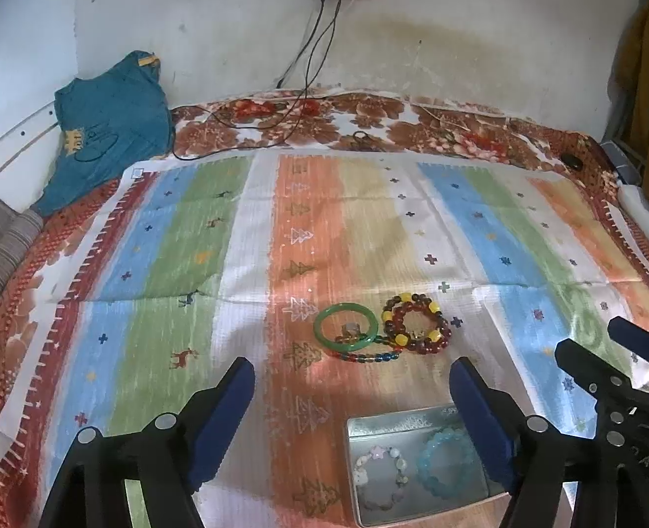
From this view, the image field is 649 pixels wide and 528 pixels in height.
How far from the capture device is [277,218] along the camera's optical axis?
476 millimetres

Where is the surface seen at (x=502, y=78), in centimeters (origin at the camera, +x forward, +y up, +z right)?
(76.1, 64.7, 58.4)

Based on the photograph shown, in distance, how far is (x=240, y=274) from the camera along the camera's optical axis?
39.1cm

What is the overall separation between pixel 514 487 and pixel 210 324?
1.101 feet

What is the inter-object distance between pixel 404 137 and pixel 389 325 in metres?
0.587

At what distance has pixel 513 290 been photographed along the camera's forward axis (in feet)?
1.232

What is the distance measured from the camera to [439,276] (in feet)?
1.291

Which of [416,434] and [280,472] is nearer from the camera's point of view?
[280,472]

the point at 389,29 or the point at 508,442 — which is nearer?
the point at 508,442

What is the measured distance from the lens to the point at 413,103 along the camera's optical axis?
817 millimetres

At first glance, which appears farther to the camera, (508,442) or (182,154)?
(182,154)

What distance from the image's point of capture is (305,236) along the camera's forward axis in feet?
1.475

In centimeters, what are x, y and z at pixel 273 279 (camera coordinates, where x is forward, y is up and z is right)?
(38.9, -2.0, -6.6)

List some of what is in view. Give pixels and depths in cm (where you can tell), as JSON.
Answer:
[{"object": "teal shirt", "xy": [109, 121]}, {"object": "striped cloth", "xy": [375, 235], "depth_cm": 45.6}, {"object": "brown flowered bedsheet", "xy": [396, 121], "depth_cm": 77.7}]

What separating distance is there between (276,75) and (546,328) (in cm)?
94.8

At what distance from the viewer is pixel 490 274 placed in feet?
1.315

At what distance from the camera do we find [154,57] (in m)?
0.709

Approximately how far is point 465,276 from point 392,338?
154 mm
